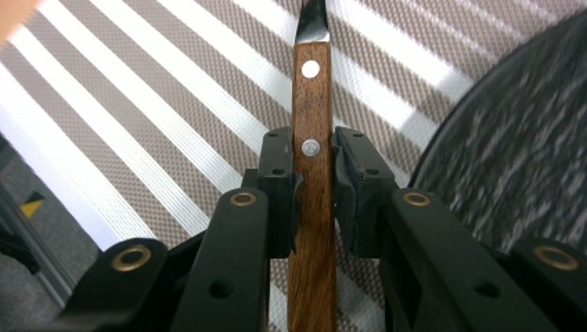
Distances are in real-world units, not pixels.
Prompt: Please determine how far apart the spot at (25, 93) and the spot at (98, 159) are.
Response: Approximately 6.3 cm

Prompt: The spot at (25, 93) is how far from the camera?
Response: Approximately 16.1 cm

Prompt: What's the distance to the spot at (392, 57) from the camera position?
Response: Approximately 12.7 cm

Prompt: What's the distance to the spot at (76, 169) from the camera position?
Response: Approximately 14.8 cm

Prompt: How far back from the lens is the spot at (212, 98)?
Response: Approximately 14.0 cm

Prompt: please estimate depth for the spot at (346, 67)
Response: Approximately 13.0 cm

